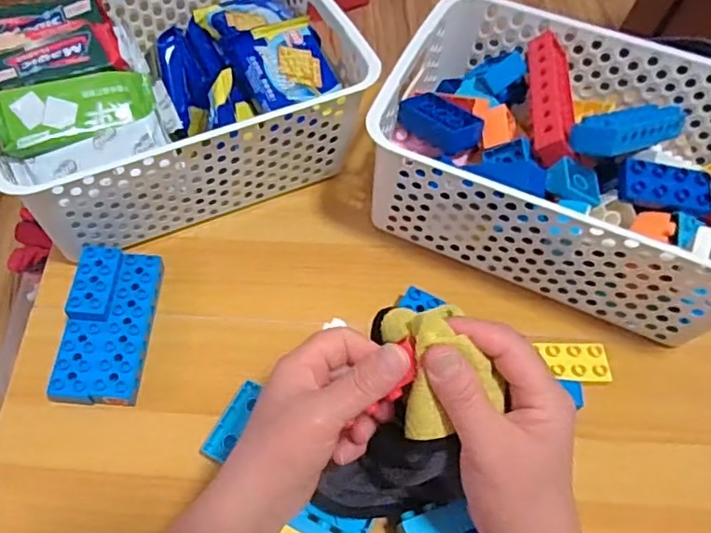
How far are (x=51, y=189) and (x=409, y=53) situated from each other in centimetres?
30.2

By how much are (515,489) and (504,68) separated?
358 mm

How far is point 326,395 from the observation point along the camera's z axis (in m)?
0.302

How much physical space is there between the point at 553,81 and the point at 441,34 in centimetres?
11.7

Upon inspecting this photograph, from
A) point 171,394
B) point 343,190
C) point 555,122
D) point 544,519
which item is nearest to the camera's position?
point 544,519

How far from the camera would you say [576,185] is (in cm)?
45.2

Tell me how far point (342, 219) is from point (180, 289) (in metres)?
0.161

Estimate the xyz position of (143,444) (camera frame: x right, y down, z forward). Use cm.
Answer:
(-15.8, 13.3, 39.2)

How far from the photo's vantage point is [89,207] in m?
0.417

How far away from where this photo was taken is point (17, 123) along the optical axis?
0.398 metres

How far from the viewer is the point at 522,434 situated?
0.301 meters

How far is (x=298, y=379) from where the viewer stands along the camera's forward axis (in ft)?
1.053

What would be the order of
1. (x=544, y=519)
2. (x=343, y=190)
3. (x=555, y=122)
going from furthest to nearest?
(x=343, y=190)
(x=555, y=122)
(x=544, y=519)

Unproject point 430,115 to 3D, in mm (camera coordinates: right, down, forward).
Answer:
(56, -119, 488)

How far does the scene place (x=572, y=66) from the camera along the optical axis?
55.2 cm

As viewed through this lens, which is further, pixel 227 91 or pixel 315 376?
pixel 227 91

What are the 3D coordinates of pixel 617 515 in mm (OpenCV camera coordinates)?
(177, 174, 412)

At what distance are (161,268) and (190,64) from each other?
195 mm

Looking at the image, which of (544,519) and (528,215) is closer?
(544,519)

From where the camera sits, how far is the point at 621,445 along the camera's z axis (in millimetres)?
444

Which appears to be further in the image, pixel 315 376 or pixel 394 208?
pixel 394 208

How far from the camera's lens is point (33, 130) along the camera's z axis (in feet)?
1.318

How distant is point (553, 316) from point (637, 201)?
0.345 feet
